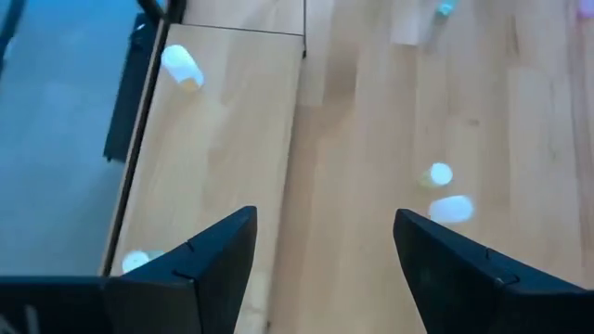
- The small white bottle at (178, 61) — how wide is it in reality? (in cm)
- roughly 3.3 centimetres
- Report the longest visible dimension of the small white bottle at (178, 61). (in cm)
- roughly 6.7 centimetres
